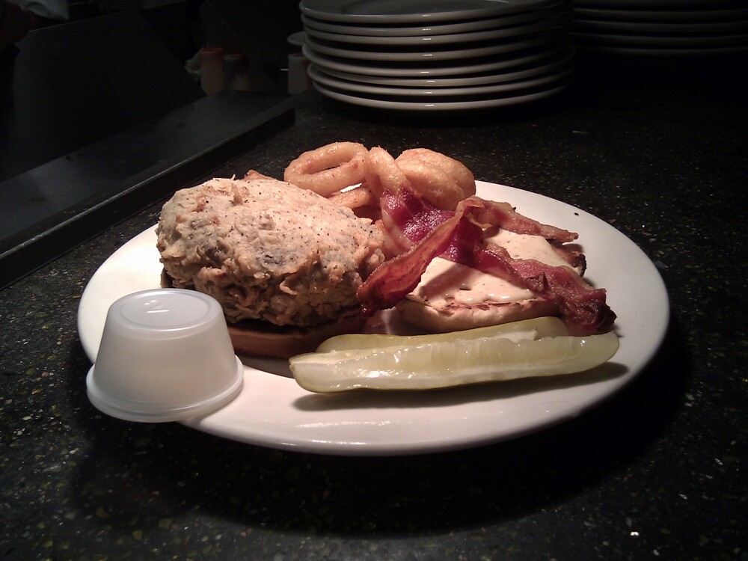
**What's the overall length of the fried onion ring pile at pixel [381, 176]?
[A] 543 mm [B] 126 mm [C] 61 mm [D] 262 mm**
B

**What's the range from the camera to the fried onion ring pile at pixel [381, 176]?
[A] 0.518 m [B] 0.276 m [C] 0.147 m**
A

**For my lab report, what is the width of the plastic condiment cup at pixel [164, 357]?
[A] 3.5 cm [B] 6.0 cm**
B

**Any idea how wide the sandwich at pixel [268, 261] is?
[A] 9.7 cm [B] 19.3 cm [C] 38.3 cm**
A

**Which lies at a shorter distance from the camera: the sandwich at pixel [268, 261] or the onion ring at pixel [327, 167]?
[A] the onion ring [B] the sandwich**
B

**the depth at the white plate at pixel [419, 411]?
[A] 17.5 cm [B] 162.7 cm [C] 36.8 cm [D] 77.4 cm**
C

